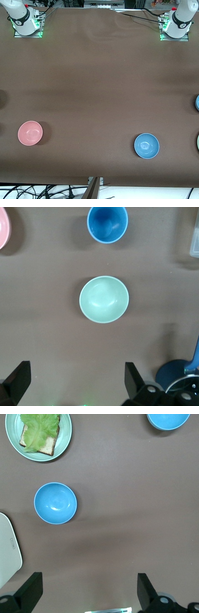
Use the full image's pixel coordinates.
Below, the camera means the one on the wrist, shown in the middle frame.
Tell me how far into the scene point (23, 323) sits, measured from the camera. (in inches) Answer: 19.7 inches
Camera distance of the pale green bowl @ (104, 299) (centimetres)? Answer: 49.2 centimetres
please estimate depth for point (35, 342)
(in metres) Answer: 0.528 metres
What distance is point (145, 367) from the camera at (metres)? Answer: 0.608 metres
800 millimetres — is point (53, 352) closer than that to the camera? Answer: yes
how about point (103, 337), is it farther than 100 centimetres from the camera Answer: no
